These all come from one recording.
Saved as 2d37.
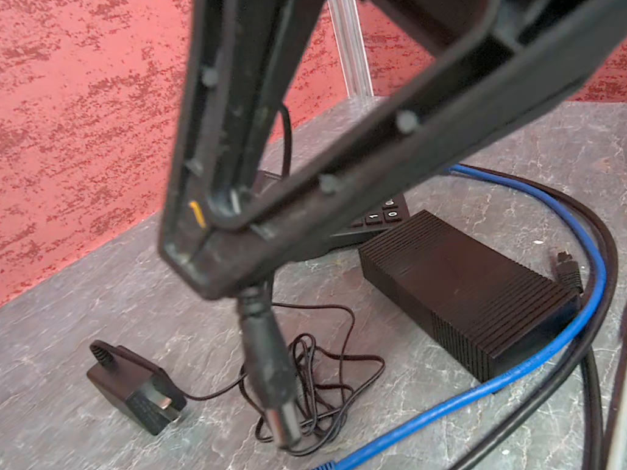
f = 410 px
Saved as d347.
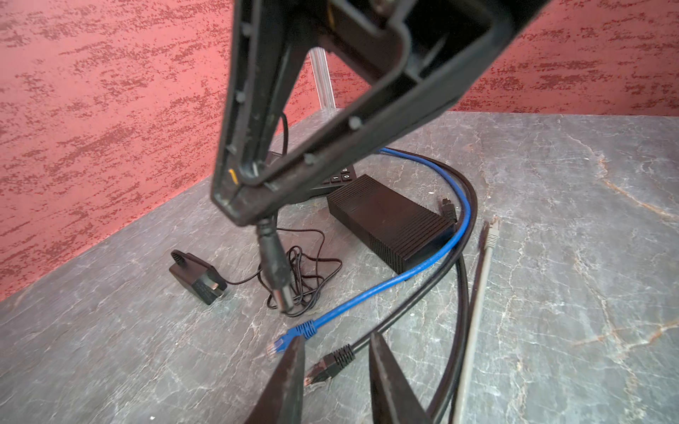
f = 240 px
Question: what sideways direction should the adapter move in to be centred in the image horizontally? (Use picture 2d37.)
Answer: right

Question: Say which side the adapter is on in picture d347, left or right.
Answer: left

